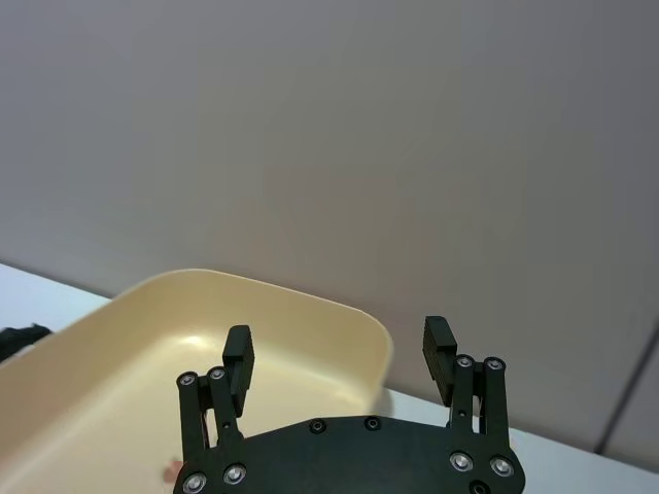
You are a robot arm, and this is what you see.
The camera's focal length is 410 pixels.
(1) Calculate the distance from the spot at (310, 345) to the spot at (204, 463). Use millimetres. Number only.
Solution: 291
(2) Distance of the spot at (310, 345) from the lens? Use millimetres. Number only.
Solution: 392
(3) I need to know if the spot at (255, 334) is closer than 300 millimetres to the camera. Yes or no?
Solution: no
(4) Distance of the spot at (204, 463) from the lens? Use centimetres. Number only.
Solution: 10.4
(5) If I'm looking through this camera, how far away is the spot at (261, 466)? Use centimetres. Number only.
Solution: 10.3
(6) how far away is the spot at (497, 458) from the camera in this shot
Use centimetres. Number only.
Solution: 10.4
